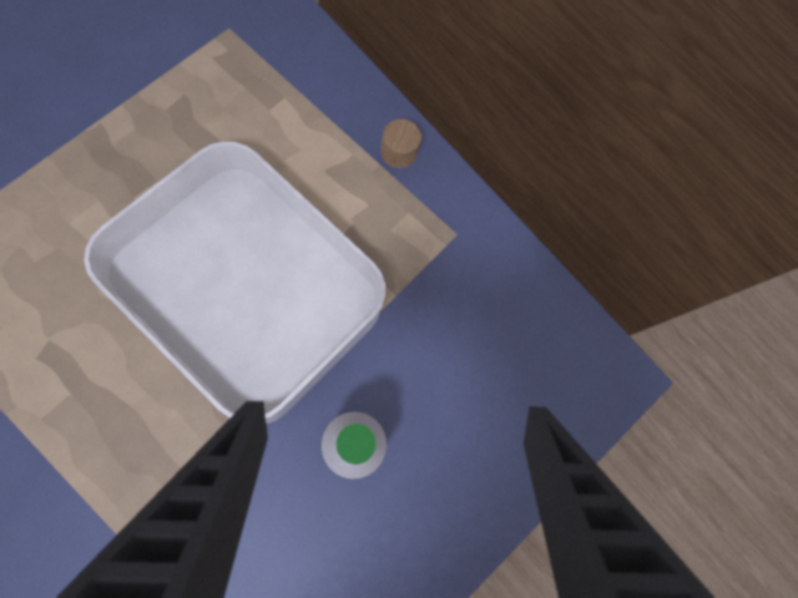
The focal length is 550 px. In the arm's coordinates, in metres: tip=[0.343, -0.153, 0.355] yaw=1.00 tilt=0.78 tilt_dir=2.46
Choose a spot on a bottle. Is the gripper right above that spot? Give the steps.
Bottle: at (353, 445)
Going straight down, the gripper lands at: (357, 442)
Gap right in the picture ≈ -0.003 m
Gap up in the picture ≈ -0.002 m
Picture right, in the arm's axes = (cos(yaw), sin(yaw)) = (cos(1.00), sin(1.00)) = (0.540, 0.841)
Picture up, in the arm's axes = (-sin(yaw), cos(yaw)) = (-0.841, 0.540)
Move = gap right × picture right + gap up × picture up = -0.003 × (0.540, 0.841) + (-0.002) × (-0.841, 0.540) = (0.000, -0.004) m
New position = tip + move = (0.343, -0.153) + (0.000, -0.004) = (0.343, -0.157) m
Length of the move = √(0.000² + (-0.004)²) = 0.004 m
Lined up (within 0.02 m)? 0.004 < 0.02, so yes
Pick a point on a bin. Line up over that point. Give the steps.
Bin: at (237, 279)
Going straight down, the gripper lands at: (357, 442)
Gap right in the picture ≈ -0.126 m
Gap up in the picture ≈ 0.163 m
Picture right, in the arm's axes = (cos(yaw), sin(yaw)) = (cos(1.00), sin(1.00)) = (0.540, 0.841)
Picture up, in the arm's axes = (-sin(yaw), cos(yaw)) = (-0.841, 0.540)
Move = gap right × picture right + gap up × picture up = -0.126 × (0.540, 0.841) + 0.163 × (-0.841, 0.540) = (-0.205, -0.018) m
New position = tip + move = (0.343, -0.153) + (-0.205, -0.018) = (0.138, -0.171) m
Length of the move = √((-0.205)² + (-0.018)²) = 0.206 m
Lined up before moving (within 0.02 m)? 0.206 ≥ 0.02, so no
